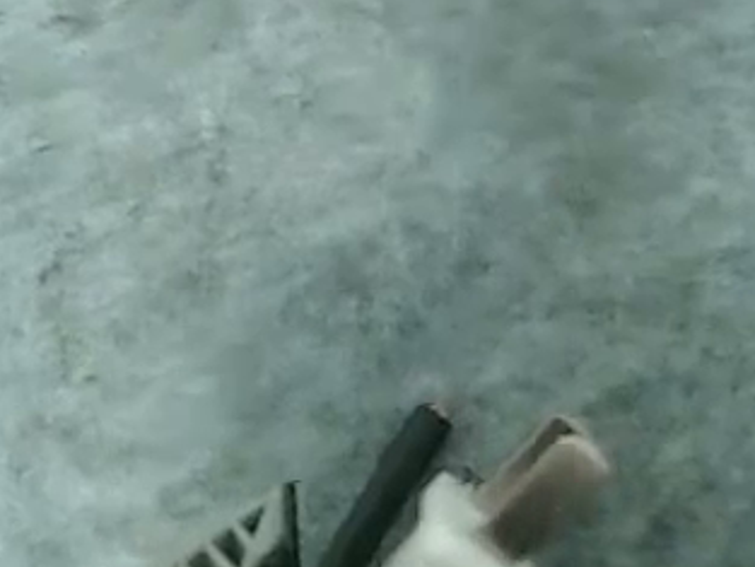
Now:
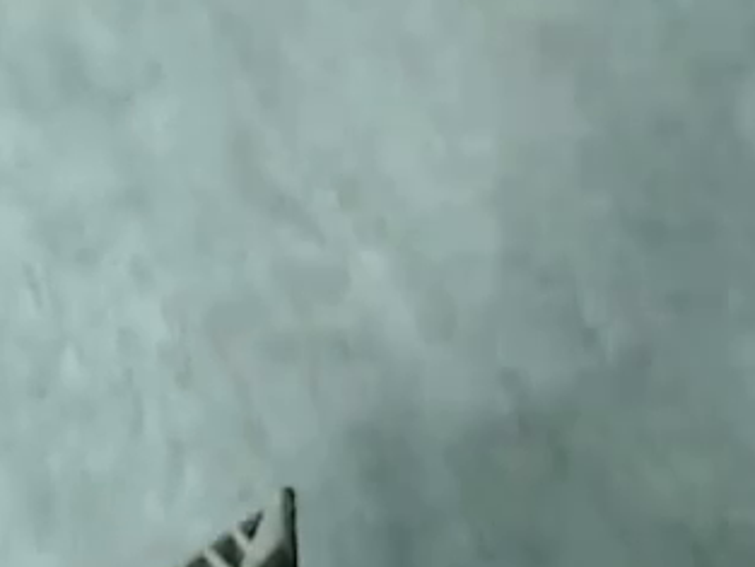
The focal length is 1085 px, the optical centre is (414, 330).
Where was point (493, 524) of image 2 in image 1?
[158, 267]
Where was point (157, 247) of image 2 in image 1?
out of view
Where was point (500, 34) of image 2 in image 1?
out of view
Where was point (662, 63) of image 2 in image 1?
out of view
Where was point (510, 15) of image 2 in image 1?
out of view
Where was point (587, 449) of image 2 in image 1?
[255, 186]
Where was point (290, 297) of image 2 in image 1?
out of view
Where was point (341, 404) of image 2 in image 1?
out of view
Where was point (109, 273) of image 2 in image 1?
out of view
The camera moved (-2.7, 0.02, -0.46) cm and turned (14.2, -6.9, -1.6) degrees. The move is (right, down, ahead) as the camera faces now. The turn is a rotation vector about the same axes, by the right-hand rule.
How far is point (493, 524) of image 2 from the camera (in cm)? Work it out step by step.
Same point in image 1: (158, 267)
Lens distortion: small
With the camera's turn undone = (158, 267) rotated by (-14.2, 6.9, 1.6) degrees = (289, 532)
Shift in x = 289 − 493 = -204 px
Pixels from centre = 289 − 414 = -125 px
Depth = (focal length × move right − pixels from centre × move ahead) / shift = (1085 × (-2.7) − (-125) × (-0.46)) / (-204) = (-2929.5 − 57.5) / (-204) = -2987 / (-204) = 14.6 cm
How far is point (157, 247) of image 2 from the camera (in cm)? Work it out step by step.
Same point in image 1: out of view, so can't triangulate
Estimated depth ≈ 17.3 cm
